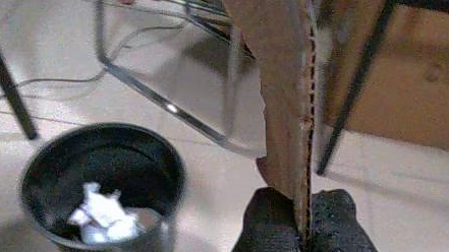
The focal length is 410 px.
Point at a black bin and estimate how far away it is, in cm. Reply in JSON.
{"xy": [152, 174], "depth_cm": 77.7}
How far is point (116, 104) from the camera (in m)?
1.057
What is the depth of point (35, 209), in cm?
63.7
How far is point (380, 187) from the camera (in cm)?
101.9
